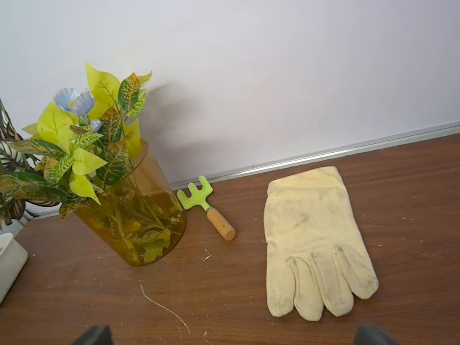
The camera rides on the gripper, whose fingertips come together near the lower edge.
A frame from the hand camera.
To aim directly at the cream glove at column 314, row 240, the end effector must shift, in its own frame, down.
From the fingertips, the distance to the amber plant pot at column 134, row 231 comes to 38.6 cm.
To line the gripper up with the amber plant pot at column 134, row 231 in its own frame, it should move 15.3 cm to the left and 17.1 cm down.
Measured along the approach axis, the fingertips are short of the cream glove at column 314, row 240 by 25.1 cm.
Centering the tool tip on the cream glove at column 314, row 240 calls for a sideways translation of 13.0 cm to the right.
